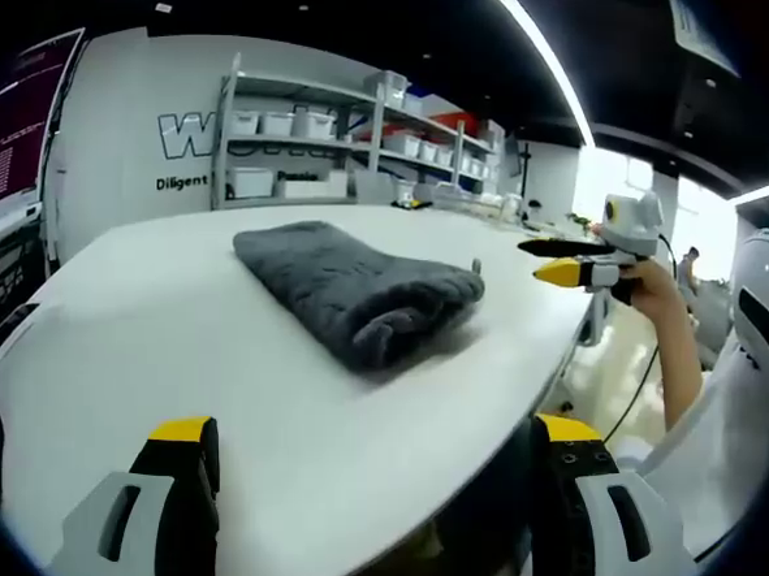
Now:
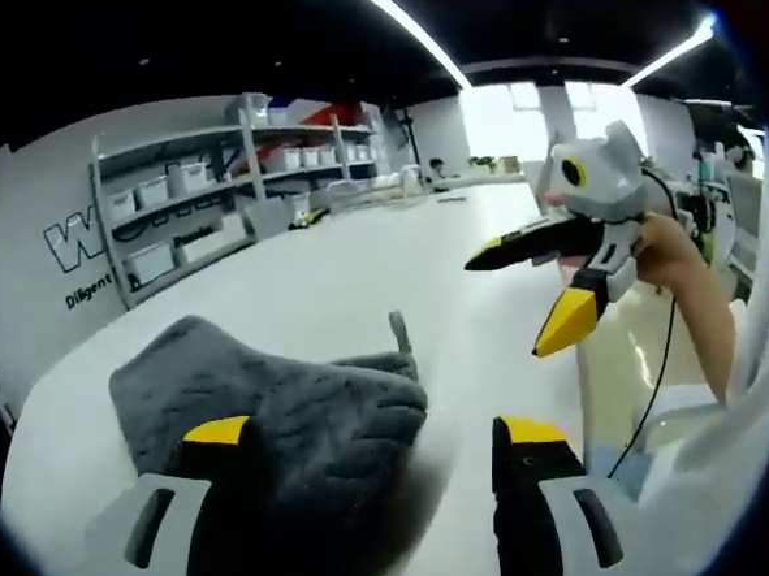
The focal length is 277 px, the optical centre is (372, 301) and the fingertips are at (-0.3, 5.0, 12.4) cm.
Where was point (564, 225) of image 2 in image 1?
[594, 245]
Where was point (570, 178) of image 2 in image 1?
[608, 215]
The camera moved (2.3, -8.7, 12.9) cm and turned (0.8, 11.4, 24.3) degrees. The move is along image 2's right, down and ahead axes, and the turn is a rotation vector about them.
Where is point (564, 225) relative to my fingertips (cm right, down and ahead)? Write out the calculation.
In image 1: (594, 245)
Lens distortion: too large to triangulate
Estimated depth ≈ 19.9 cm
Right of the camera ≈ 17.2 cm
Down from the camera ≈ -6.9 cm
From the fingertips = (right, down, depth) - fingertips = (17.2, -6.9, 19.9) - (-0.3, 5.0, 12.4) = (17.5, -11.9, 7.5) cm
Is that point where the fingertips would close? no
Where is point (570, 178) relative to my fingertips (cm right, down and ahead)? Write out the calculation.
In image 1: (608, 215)
Lens distortion: too large to triangulate
Estimated depth ≈ 16.1 cm
Right of the camera ≈ 15.6 cm
Down from the camera ≈ -9.7 cm
From the fingertips = (right, down, depth) - fingertips = (15.6, -9.7, 16.1) - (-0.3, 5.0, 12.4) = (15.9, -14.7, 3.7) cm
Is that point where the fingertips would close? no
